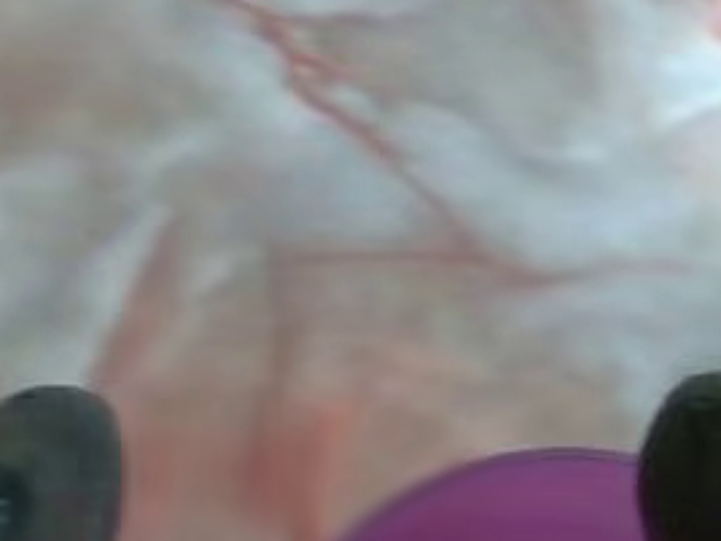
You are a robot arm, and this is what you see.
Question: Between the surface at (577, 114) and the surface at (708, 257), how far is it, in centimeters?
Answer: 4.5 centimeters

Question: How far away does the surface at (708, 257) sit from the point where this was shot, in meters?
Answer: 0.238 meters

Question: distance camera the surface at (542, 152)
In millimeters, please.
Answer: 249 millimeters

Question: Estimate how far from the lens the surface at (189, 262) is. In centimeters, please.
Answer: 22.7 centimeters

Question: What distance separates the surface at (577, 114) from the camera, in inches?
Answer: 10.1 inches

